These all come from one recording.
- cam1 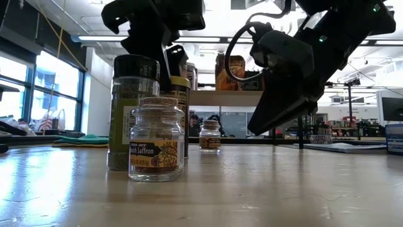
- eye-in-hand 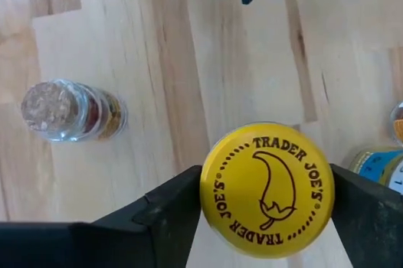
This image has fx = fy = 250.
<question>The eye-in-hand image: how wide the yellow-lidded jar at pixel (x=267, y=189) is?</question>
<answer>4.6 centimeters</answer>
